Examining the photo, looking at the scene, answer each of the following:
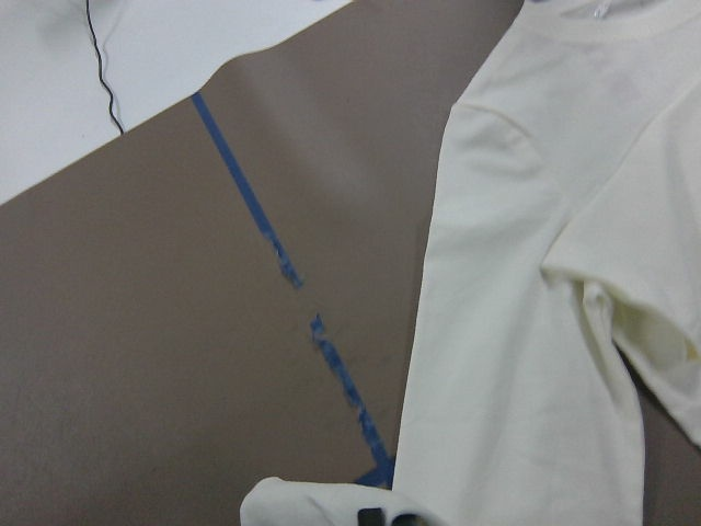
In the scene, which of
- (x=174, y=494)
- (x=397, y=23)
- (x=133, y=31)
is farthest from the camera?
(x=133, y=31)

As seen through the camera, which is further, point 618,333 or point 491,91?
point 491,91

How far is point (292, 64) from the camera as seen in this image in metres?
0.45

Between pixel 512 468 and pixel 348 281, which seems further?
pixel 348 281

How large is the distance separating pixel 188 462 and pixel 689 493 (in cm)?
28.0

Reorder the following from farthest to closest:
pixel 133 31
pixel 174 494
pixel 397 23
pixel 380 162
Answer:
pixel 133 31 → pixel 397 23 → pixel 380 162 → pixel 174 494

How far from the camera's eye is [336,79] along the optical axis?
0.43 m

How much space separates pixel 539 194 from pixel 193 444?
0.915ft

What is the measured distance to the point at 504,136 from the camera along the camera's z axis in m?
0.37

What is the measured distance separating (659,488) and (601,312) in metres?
0.10

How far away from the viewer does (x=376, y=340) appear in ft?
1.06

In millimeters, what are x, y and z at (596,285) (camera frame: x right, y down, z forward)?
(147, 12, 306)

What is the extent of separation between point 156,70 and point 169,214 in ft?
1.14

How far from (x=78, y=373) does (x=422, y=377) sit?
0.799 ft

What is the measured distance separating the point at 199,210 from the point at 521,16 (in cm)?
30.7

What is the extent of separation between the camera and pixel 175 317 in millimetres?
365

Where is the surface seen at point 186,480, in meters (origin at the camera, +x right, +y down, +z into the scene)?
(-0.101, 0.132, 0.313)

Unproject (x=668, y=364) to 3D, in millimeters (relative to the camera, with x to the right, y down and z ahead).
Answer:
(177, 55, 283)

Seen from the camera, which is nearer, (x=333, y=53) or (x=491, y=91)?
(x=491, y=91)

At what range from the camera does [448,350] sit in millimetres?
313

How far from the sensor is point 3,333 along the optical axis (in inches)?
15.41

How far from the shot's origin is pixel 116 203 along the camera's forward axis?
42.5 centimetres

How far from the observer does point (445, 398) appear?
300mm
